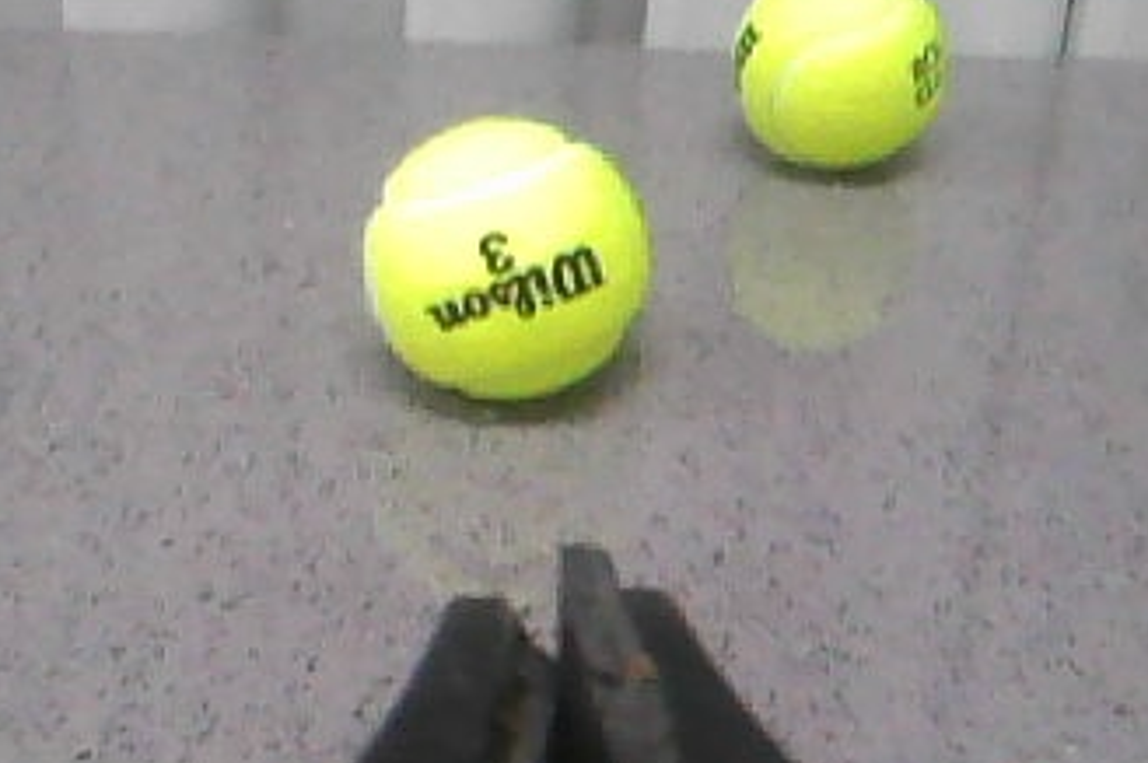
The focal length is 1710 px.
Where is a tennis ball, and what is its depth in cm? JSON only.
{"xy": [502, 246], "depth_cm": 39.7}
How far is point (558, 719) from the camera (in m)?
0.117
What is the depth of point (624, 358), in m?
0.457
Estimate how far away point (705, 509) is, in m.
0.392
